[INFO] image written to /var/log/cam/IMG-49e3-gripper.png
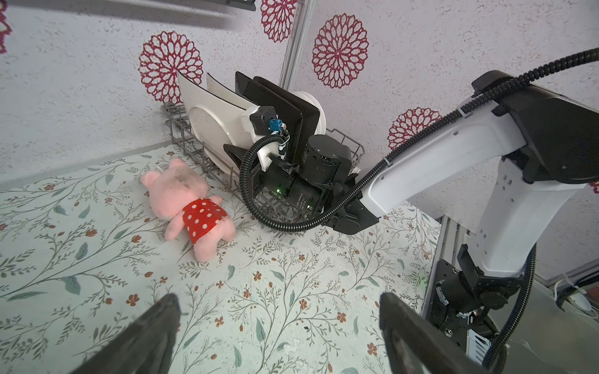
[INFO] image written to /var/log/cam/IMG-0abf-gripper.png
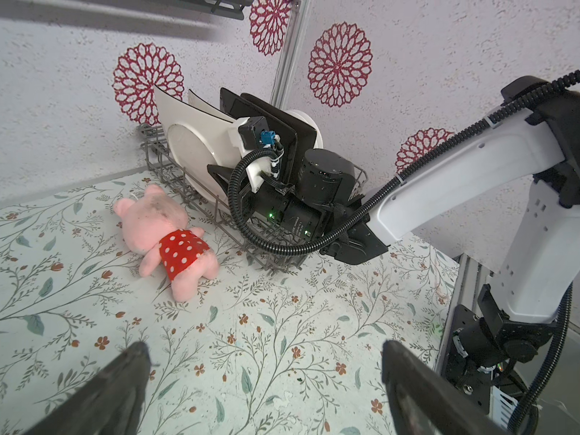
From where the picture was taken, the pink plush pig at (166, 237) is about 15.1 inches away.
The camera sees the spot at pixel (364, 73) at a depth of 28.5 inches.
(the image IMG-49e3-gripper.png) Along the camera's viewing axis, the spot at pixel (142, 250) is 14.9 inches out.
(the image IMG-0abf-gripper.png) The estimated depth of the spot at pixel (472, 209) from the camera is 27.4 inches.
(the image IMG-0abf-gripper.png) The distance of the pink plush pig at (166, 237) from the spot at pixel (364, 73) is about 26.8 inches.
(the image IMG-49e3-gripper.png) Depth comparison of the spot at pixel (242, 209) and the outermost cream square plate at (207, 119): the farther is the spot at pixel (242, 209).
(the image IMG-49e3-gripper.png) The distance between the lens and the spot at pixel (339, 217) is 13.1 inches.
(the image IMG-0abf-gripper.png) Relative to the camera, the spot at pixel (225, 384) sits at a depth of 12.8 inches.
